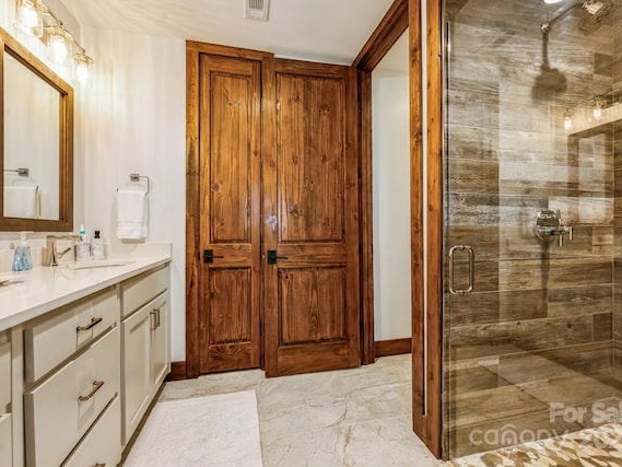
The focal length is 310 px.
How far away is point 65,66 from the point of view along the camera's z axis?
191 centimetres

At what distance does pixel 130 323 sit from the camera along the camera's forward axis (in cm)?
145

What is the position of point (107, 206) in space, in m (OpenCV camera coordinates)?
(-1.42, -0.19, 2.15)

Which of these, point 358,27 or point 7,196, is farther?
point 358,27

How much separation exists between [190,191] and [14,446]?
1738 millimetres

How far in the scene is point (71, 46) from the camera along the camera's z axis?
1975 mm

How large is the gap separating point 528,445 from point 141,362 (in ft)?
6.64

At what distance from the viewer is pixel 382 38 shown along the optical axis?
6.93 feet

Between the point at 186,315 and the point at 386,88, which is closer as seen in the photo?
the point at 186,315

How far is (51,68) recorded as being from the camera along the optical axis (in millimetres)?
1788

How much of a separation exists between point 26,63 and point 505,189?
2529 millimetres

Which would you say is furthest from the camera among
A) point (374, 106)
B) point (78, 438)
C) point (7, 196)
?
point (374, 106)

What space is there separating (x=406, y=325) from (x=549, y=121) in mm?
1813

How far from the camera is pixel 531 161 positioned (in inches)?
64.1

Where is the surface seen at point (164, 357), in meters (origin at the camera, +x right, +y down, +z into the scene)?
(-0.95, 0.80, 2.00)

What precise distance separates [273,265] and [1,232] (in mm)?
1487

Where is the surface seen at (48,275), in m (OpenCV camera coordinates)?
(-1.15, 0.18, 1.35)

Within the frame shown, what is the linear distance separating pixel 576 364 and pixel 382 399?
1.11 meters

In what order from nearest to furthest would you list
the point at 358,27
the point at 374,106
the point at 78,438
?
the point at 78,438 < the point at 358,27 < the point at 374,106

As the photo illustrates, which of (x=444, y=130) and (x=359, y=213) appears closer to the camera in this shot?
(x=444, y=130)

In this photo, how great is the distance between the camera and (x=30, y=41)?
1.61m

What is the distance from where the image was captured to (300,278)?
7.89ft

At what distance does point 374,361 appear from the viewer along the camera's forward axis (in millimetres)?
2536
